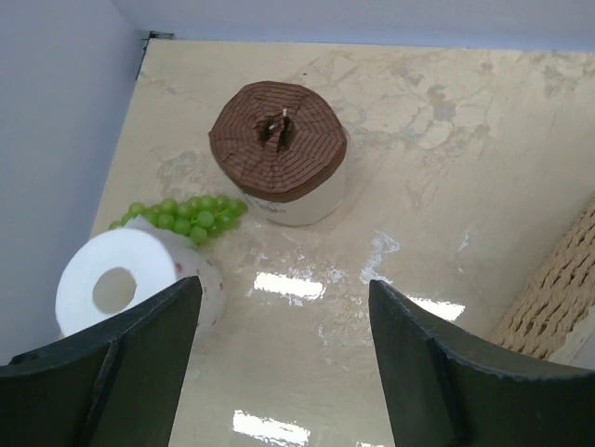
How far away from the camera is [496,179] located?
1.250ft

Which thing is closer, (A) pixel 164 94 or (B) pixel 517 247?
(B) pixel 517 247

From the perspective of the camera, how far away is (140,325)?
0.304ft

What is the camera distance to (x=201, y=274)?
0.346 meters

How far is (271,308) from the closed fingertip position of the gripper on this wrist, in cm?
24.7

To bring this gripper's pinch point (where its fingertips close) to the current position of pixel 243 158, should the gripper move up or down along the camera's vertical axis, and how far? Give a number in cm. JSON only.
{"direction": "up", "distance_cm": 8.2}

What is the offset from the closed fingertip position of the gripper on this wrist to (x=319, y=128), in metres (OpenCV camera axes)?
(0.022, -0.107, 0.158)

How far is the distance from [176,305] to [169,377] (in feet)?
0.071

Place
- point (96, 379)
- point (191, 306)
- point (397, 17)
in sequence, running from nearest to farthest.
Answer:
point (96, 379) < point (191, 306) < point (397, 17)

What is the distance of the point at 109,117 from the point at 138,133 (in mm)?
57

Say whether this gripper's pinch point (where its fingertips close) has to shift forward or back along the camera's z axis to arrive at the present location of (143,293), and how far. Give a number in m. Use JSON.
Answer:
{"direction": "forward", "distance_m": 0.142}

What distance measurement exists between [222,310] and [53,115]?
0.979 ft

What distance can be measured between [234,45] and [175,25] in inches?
3.79

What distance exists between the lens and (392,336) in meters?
0.110

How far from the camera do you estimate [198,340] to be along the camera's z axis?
1.242ft

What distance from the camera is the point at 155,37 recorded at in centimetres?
51.4

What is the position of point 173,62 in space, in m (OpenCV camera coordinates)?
(-0.176, -0.221, 0.487)

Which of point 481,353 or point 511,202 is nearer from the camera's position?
point 481,353

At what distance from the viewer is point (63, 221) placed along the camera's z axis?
0.441 metres

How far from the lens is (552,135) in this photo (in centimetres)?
38.2

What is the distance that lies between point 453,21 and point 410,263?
0.279m

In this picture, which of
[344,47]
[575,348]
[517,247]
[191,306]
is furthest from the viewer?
[344,47]

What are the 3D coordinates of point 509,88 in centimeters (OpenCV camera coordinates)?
(23.2, -15.5, 40.3)

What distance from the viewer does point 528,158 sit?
0.381m

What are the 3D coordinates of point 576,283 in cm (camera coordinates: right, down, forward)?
(20.0, 4.2, 26.2)

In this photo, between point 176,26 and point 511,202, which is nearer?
point 511,202

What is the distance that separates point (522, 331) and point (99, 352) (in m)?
0.302
